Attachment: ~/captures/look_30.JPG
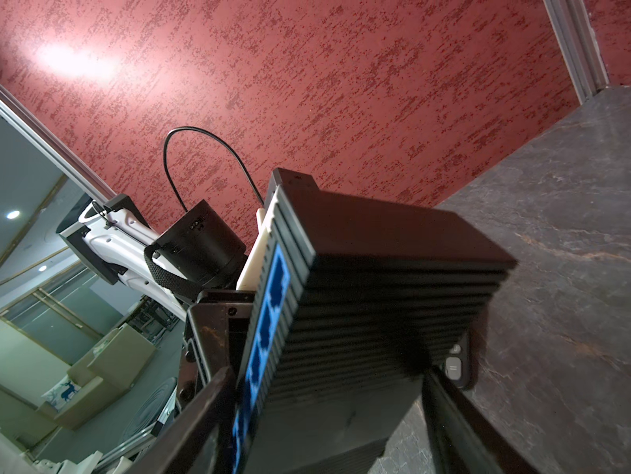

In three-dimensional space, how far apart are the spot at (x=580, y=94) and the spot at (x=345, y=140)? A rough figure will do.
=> 501 mm
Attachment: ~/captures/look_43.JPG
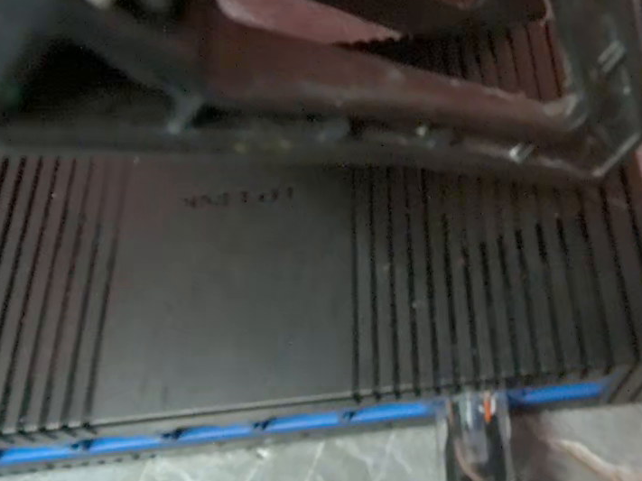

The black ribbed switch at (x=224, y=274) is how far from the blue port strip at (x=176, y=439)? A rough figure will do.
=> 26 mm
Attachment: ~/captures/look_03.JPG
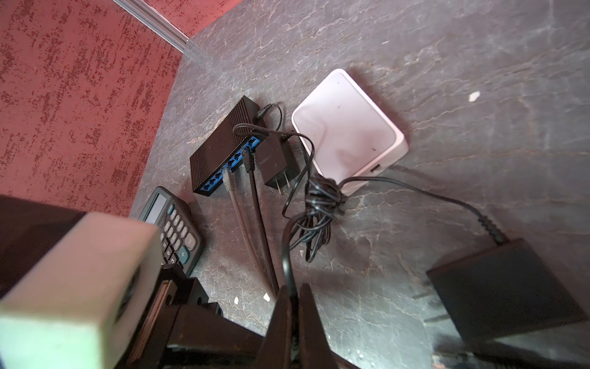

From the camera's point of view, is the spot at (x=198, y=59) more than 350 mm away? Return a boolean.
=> true
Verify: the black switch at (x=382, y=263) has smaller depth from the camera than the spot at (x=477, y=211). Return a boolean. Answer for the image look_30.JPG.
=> true
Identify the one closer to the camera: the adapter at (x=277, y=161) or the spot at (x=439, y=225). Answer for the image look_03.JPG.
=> the spot at (x=439, y=225)
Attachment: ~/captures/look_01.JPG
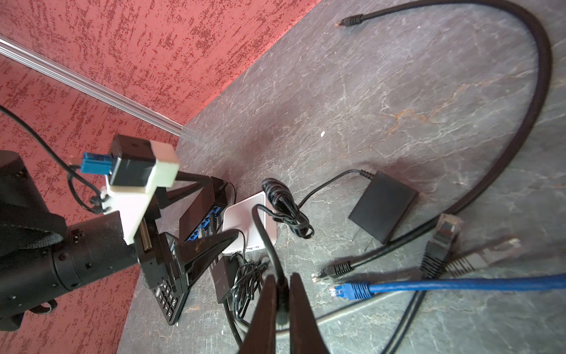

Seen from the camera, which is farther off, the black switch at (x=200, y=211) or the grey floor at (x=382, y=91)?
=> the black switch
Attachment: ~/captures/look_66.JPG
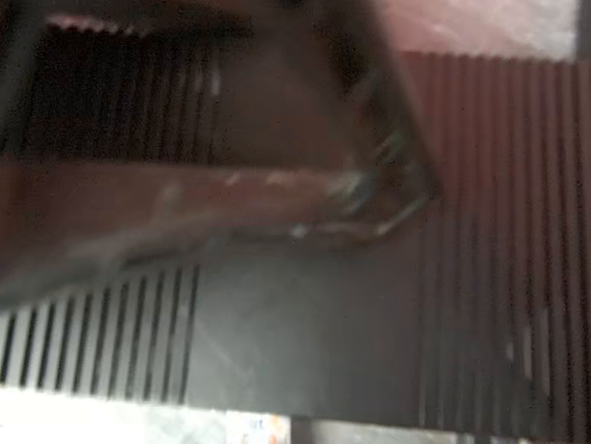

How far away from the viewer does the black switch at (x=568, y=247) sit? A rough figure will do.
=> 90 mm
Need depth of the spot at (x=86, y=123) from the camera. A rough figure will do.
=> 90 mm
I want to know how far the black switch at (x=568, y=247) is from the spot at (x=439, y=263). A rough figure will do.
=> 22 mm
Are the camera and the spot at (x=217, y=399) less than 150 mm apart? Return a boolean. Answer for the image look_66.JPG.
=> true
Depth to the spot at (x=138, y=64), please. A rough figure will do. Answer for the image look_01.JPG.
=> 580 mm
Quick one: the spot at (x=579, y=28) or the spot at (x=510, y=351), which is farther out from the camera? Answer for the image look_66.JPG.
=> the spot at (x=579, y=28)
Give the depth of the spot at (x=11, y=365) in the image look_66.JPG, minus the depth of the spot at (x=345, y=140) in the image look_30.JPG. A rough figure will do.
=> -533 mm
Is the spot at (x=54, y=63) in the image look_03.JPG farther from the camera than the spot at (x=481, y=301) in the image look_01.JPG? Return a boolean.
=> true
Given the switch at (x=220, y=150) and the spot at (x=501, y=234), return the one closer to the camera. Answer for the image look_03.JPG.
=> the spot at (x=501, y=234)
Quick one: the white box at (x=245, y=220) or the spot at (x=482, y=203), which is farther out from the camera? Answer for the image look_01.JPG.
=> the white box at (x=245, y=220)
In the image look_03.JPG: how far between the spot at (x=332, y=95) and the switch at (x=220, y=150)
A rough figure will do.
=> 173 mm
